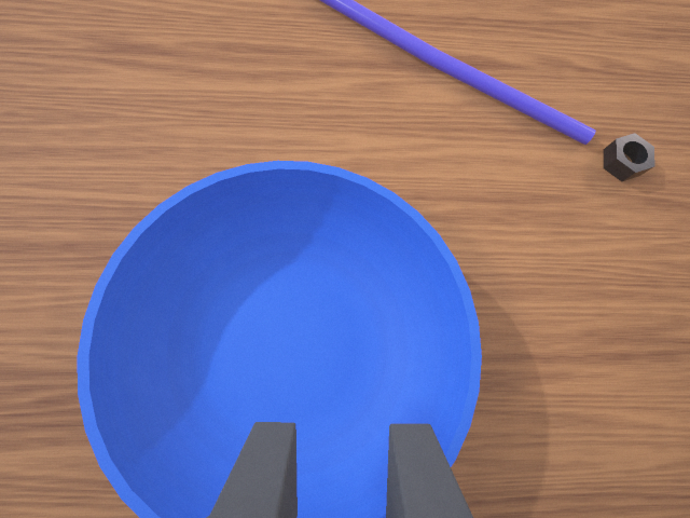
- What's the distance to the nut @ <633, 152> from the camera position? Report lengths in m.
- 0.181 m
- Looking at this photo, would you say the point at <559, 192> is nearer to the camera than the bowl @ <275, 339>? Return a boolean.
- False
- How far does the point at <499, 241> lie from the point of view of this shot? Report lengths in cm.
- 16.7 cm
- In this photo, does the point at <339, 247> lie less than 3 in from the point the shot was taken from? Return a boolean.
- False
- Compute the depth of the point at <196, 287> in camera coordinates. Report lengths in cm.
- 14.5 cm
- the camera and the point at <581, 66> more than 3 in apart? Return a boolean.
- True
